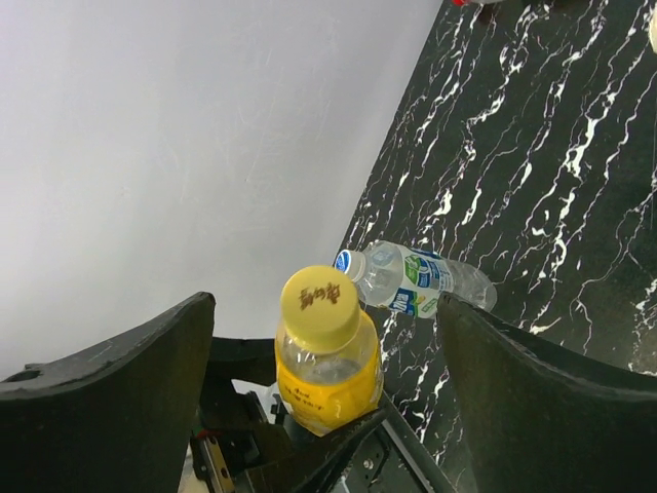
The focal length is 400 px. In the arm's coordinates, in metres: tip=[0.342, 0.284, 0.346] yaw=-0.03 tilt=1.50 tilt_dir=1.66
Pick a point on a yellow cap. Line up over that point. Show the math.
Yellow cap: at (320, 307)
Where the gripper would land: (331, 304)
Error right in the picture ≈ -0.004 m
Error up in the picture ≈ 0.000 m
Picture right, in the arm's axes = (cos(yaw), sin(yaw)) = (cos(-0.03), sin(-0.03)) = (1.000, -0.030)
Picture up, in the arm's axes = (-sin(yaw), cos(yaw)) = (0.030, 1.000)
Move = error right × picture right + error up × picture up = -0.004 × (1.000, -0.030) + 0.000 × (0.030, 1.000) = (-0.004, 0.000) m
New position = tip + move = (0.342, 0.284) + (-0.004, 0.000) = (0.338, 0.284) m
Length of the move = √((-0.004)² + 0.000²) = 0.004 m
Already lined up (within 0.02 m)? 0.004 < 0.02, so yes
